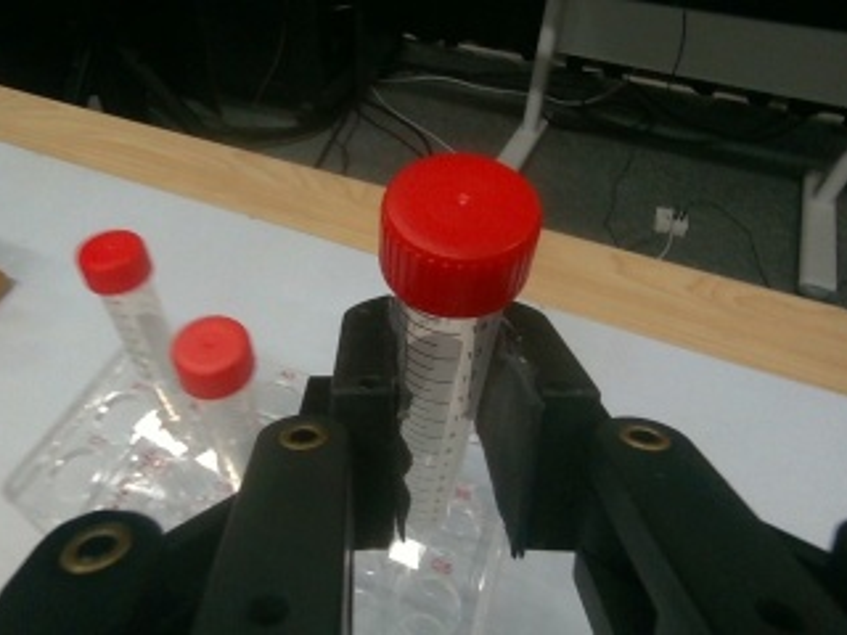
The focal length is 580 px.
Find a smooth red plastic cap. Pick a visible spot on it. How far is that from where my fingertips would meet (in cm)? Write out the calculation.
Where the fingertips would meet: at (428, 350), depth ≈ 11.2 cm
Smooth red plastic cap: at (459, 215), depth ≈ 6.0 cm
Ahead = object depth - fingertip depth = 6.0 - 11.2 = -5.2 cm
Right of the fingertips ≈ -0.1 cm
Down from the fingertips ≈ -1.7 cm
Distance = √(ahead² + right² + down²) = √((-5.2)² + (-0.1)² + (-1.7)²) = 5.5 cm
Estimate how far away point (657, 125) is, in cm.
171.2
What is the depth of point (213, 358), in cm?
14.7
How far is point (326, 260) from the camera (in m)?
0.364
